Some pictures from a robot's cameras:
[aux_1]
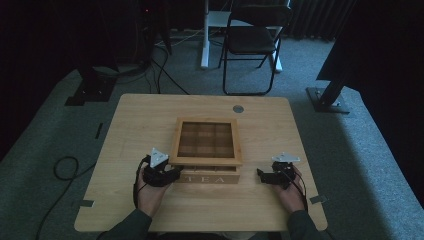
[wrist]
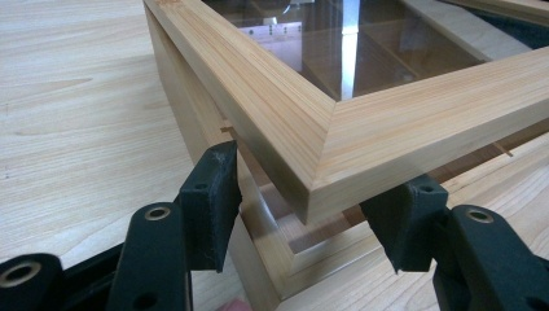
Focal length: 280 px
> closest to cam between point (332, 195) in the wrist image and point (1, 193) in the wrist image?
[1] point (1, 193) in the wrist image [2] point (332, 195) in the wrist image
[2]
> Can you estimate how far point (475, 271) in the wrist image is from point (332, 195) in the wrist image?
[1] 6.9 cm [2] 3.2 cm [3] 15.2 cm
[2]
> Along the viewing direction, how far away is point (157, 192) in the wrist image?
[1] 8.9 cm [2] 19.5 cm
[2]
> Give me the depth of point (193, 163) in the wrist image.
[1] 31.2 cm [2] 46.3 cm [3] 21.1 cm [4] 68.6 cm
[3]
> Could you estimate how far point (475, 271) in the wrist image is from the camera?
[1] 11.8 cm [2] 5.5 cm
[2]
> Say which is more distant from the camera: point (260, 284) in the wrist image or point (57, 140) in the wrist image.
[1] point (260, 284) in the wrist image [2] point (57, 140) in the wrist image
[2]
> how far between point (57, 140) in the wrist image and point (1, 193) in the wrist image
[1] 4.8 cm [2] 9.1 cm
[1]
